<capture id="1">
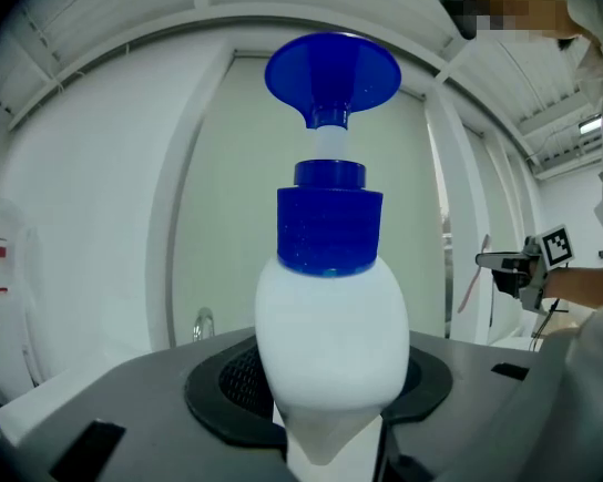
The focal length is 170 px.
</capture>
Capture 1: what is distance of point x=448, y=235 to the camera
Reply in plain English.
Its depth is about 824 mm.

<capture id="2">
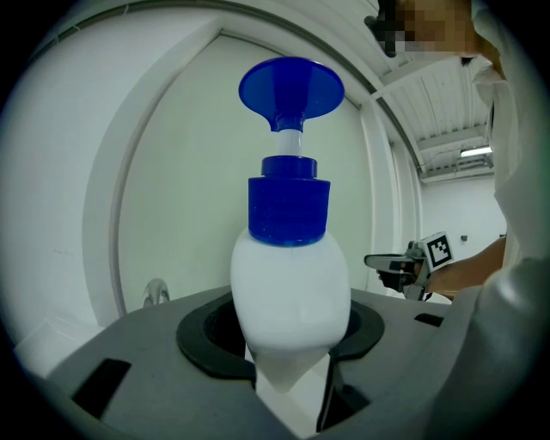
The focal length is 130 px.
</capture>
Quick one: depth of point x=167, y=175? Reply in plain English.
Somewhere near 337 mm.

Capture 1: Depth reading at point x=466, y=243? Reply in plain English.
It's 750 mm away.

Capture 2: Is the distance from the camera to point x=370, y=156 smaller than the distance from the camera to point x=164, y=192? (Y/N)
N

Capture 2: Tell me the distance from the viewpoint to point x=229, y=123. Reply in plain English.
Depth: 434 mm.

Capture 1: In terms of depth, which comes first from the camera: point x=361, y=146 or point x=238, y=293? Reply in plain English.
Point x=238, y=293, I think.

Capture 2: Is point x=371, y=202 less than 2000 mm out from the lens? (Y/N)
Y

